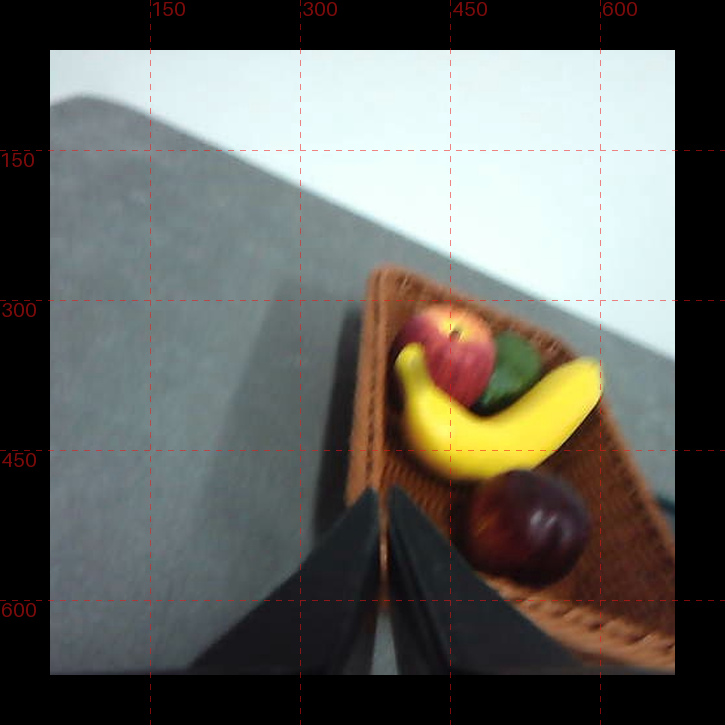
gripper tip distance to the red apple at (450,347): 0.254 m.
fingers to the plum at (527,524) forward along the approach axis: 0.147 m.
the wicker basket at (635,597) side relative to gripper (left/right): Right.
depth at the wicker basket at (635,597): 0.321 m.
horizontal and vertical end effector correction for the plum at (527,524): Right: 0.071 m; down: 0.110 m.
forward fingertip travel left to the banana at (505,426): 0.224 m.
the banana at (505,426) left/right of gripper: Right.
